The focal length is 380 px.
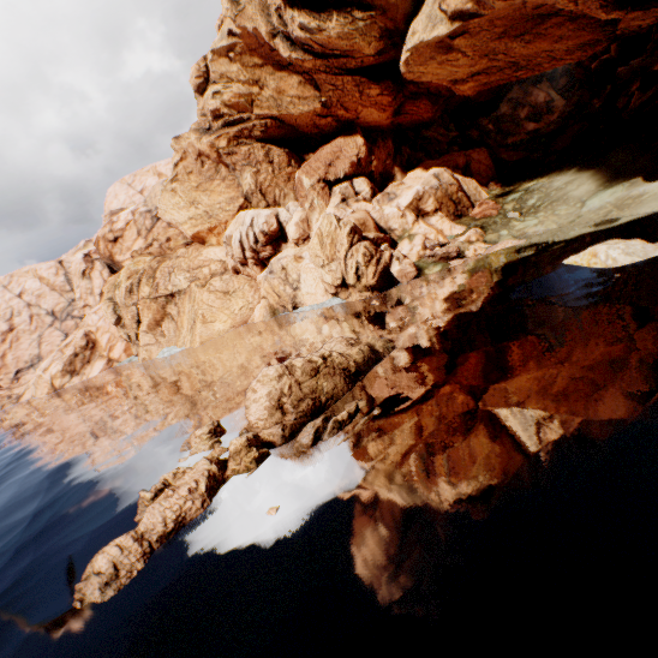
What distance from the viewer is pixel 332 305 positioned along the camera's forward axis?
39.5 metres

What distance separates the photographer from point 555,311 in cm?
1762

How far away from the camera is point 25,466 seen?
27549mm

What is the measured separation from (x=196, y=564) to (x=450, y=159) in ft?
154

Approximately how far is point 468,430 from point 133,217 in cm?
8157

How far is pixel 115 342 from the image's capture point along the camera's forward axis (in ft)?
225

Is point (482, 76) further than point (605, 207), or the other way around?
point (482, 76)

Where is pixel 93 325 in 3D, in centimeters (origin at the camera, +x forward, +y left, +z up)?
(7060, 4499, 50)

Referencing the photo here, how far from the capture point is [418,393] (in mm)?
15306

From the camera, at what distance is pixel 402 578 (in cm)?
803

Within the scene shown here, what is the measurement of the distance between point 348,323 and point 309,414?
1450cm

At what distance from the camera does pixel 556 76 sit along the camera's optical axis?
55586mm

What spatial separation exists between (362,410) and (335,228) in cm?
2358

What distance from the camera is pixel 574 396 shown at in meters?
11.6

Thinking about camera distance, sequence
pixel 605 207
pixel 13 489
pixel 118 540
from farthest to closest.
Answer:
1. pixel 605 207
2. pixel 13 489
3. pixel 118 540

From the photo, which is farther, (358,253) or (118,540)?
(358,253)

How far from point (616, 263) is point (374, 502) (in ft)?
58.5

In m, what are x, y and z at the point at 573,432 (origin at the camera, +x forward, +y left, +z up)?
(10.24, -6.29, -2.71)

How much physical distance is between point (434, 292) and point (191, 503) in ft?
71.8

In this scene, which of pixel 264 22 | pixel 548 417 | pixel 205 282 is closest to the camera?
pixel 548 417

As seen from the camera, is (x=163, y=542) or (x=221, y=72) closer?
(x=163, y=542)

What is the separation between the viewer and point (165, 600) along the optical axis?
9.76 m

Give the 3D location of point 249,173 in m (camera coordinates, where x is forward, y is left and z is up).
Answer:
(53.11, 11.14, 21.31)
